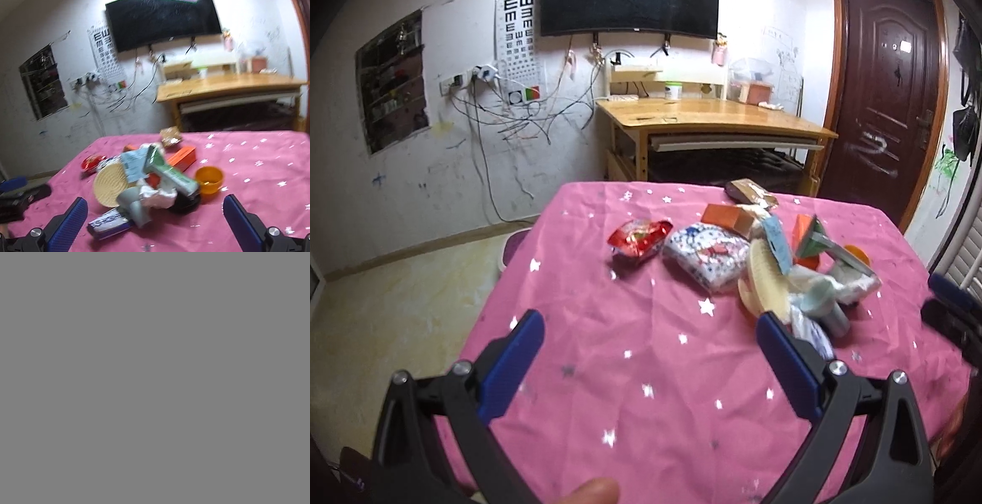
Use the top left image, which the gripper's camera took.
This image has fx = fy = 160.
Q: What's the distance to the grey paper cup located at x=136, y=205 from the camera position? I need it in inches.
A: Approx. 6.9 inches
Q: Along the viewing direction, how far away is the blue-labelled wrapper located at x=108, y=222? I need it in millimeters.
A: Approx. 162 millimeters
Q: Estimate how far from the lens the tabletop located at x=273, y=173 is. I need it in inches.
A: Approx. 7.4 inches
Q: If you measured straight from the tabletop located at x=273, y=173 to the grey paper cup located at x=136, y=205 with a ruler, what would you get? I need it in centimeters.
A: Approx. 20.1 centimeters
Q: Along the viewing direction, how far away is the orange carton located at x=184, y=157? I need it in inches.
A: Approx. 9.8 inches
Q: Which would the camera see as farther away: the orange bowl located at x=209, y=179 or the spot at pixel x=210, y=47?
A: The spot at pixel x=210, y=47
